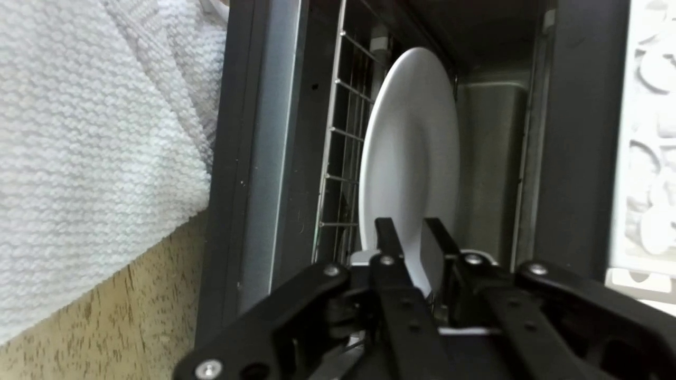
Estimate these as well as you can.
Operator: Find the distance between point <635, 112> and the camera. I need it in inches.
Robot: 7.0 inches.
Operator: Depth reading at point <530, 120>? I need it in inches.
Robot: 10.4 inches.
Operator: Tell me how far into the scene point <174, 73> sits, measured from the camera. I need it in inches.
Robot: 7.2 inches.
Operator: How far is point <73, 129> from me, looking through this camera? I need it in inches.
Robot: 6.0 inches.
Operator: Depth reading at point <267, 85>? I need it in inches.
Robot: 9.0 inches.
Operator: From this vantage point, how far off is point <23, 93>? I need it in inches.
Robot: 5.4 inches.
